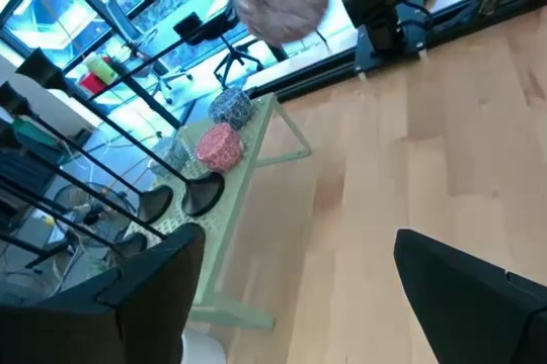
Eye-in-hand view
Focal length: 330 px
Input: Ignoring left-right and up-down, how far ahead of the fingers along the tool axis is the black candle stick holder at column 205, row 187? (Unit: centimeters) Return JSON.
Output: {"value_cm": 30.1}
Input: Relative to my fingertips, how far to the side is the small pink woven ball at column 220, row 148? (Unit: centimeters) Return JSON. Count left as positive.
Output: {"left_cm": 7.1}
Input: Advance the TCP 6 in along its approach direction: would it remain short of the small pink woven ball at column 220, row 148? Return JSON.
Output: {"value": true}
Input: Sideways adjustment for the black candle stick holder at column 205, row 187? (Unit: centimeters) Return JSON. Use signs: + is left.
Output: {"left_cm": 9.2}
